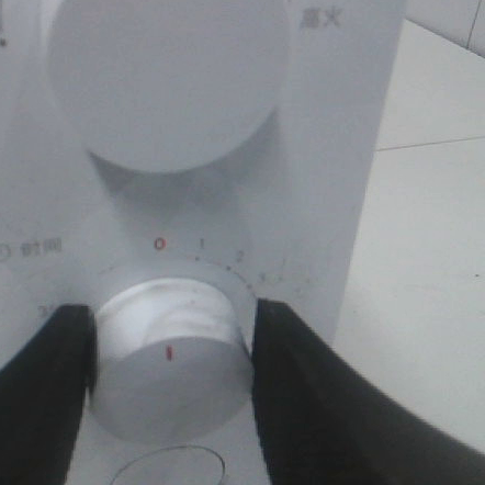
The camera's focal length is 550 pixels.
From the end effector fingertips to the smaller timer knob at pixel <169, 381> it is 8 millimeters.
